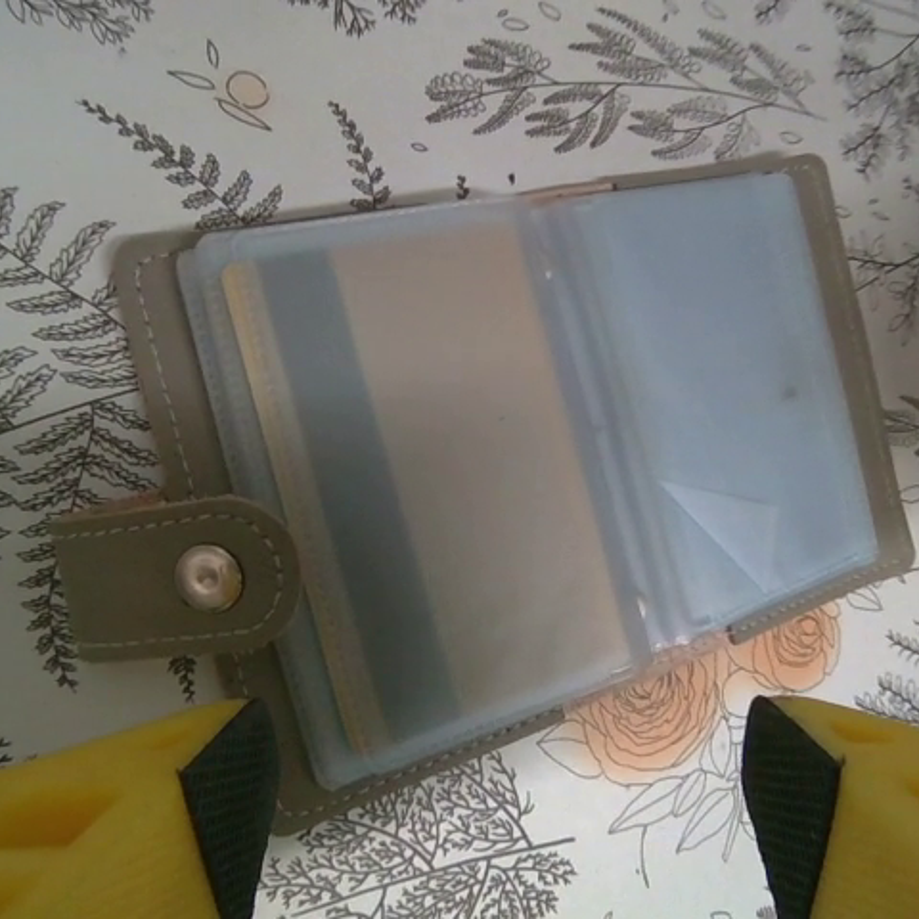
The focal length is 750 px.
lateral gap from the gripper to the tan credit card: left: 6 millimetres
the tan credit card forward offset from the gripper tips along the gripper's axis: 50 millimetres
